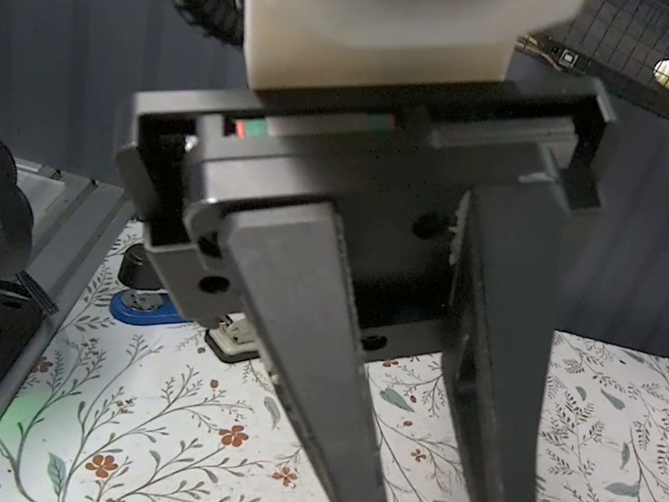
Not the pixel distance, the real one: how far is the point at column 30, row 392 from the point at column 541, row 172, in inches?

15 in

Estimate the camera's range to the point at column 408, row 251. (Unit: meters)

0.14 m

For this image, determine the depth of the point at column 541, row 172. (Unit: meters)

0.12 m

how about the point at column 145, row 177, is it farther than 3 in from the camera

Yes

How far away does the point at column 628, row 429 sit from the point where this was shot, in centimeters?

54 cm

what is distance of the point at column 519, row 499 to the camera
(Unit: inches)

4 in

